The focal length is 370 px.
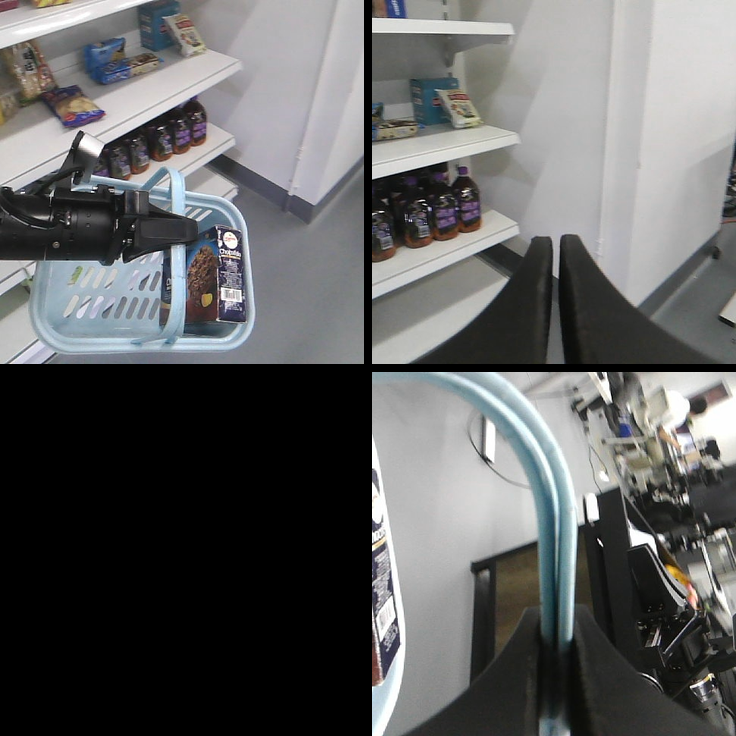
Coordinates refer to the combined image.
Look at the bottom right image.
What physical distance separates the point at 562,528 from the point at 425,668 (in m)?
1.316

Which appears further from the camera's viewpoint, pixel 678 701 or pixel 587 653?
pixel 678 701

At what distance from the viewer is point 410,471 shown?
152.5 centimetres

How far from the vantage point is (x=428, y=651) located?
1.319 m

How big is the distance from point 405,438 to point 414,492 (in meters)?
0.264

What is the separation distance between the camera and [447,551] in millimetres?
1540

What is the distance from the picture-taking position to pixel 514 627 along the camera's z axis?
5.012 ft

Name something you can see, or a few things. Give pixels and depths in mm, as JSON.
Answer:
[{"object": "handles", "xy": [551, 523], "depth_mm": 94}]

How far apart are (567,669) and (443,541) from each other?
1503 mm

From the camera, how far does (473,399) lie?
93 millimetres

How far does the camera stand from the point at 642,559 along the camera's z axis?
1.293 feet

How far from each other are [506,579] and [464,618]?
24.1 centimetres

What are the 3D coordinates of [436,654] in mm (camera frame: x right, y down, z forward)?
(-412, 351, 1334)

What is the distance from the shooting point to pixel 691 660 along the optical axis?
386 mm

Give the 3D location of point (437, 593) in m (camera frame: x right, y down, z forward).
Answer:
(-0.437, 0.146, 1.419)

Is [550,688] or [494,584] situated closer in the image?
[550,688]

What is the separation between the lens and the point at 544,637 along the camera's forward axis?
103 millimetres
